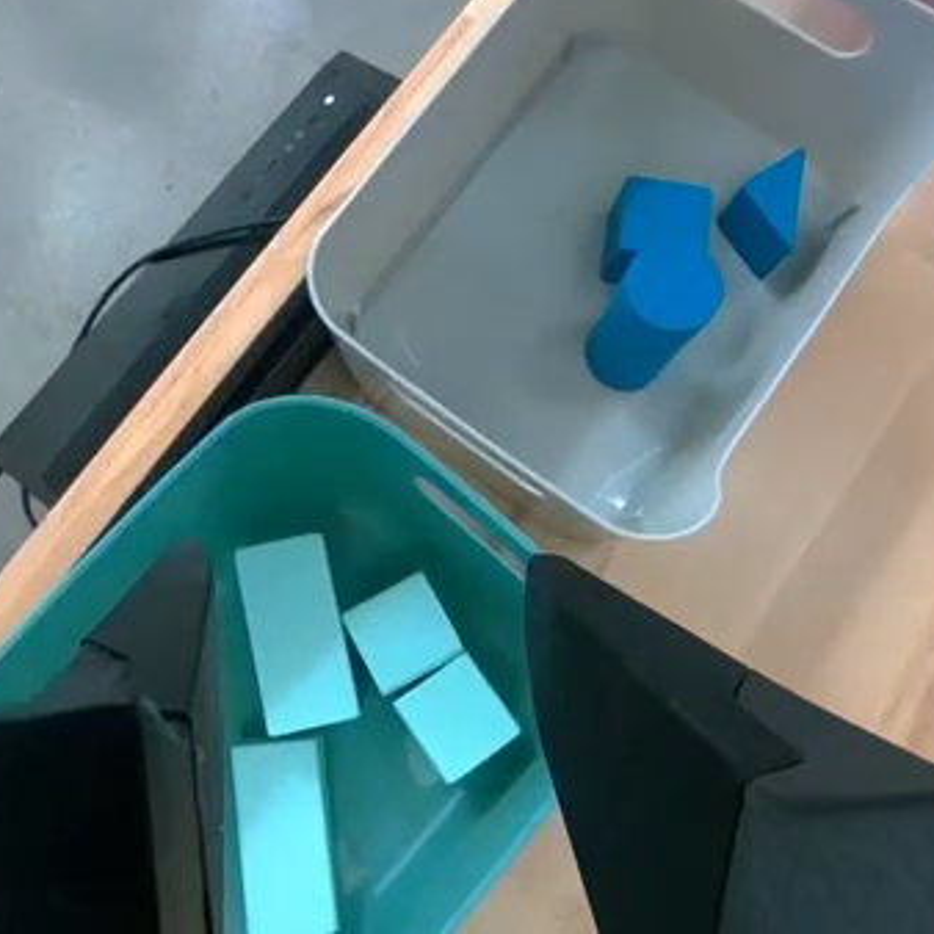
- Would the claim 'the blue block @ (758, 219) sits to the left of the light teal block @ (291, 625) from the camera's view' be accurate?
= no
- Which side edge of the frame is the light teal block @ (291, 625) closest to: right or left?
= left
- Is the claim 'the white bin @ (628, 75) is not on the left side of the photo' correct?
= yes
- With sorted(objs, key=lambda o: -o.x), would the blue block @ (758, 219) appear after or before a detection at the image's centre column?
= before
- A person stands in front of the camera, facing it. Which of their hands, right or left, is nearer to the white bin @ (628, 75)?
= left
